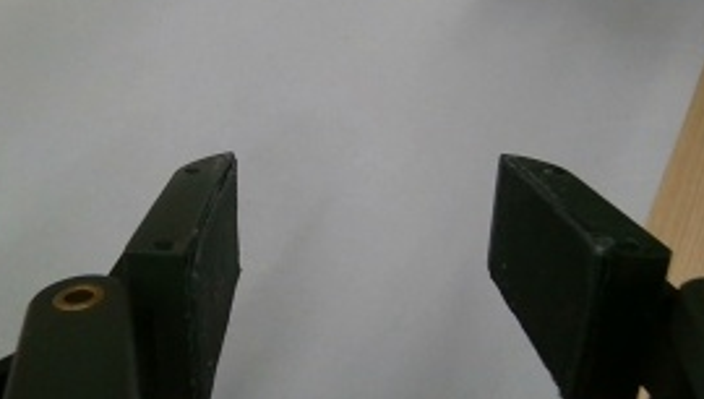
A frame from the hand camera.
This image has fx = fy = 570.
- please estimate depth for point column 340, row 355
[m]
= 0.159
- At what distance from the camera does point column 157, row 32 appear (m)?
= 0.177
- How far off is point column 439, row 149 from whoever took this picture (m)?
= 0.191
- Point column 376, row 254 and point column 554, row 69: which one is nearer to the camera?
= point column 376, row 254
- what is distance of point column 50, row 76 to the camera
[m]
= 0.162
- Find the depth of point column 178, row 397. [m]
= 0.074
- How far would I have to move to get from point column 50, row 76 to point column 376, row 254 in a straight line (m)?
= 0.111
